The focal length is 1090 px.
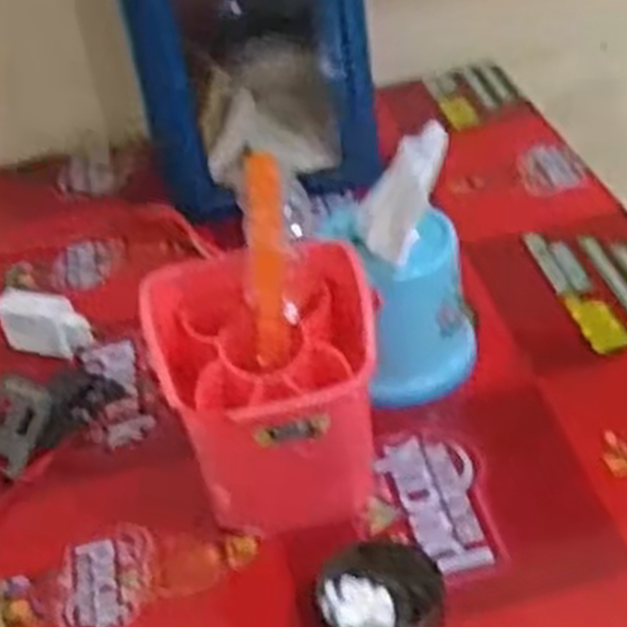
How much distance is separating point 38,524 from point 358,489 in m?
0.257

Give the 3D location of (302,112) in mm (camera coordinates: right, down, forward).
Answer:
(-11, -217, 1203)

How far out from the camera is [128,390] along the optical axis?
3.235ft

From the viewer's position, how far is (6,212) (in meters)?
1.327

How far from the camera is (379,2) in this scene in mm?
1444

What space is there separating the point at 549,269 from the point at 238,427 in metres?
0.439

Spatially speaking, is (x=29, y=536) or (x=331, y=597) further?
(x=29, y=536)

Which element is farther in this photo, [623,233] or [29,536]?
[623,233]

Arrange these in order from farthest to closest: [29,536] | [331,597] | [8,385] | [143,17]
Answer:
1. [143,17]
2. [8,385]
3. [29,536]
4. [331,597]

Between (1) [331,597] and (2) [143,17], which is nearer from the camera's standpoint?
(1) [331,597]

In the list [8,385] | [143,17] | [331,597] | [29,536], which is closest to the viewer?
[331,597]

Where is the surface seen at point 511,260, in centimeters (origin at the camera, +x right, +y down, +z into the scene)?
(19.5, -5.1, 106.7)

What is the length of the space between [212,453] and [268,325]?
0.101 m

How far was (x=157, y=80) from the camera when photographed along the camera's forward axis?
1106 millimetres

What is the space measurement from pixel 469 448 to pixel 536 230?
0.327m

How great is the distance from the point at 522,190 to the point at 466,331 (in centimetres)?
30.4

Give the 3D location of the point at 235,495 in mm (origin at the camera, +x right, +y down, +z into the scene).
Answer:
(-55, 129, 765)

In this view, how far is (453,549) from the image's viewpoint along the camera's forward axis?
775 millimetres

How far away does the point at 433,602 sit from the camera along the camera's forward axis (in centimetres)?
71.6

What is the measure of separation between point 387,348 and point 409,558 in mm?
191

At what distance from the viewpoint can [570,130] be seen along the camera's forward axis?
5.122ft

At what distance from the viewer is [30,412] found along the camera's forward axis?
36.58 inches

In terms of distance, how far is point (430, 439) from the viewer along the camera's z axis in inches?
34.69
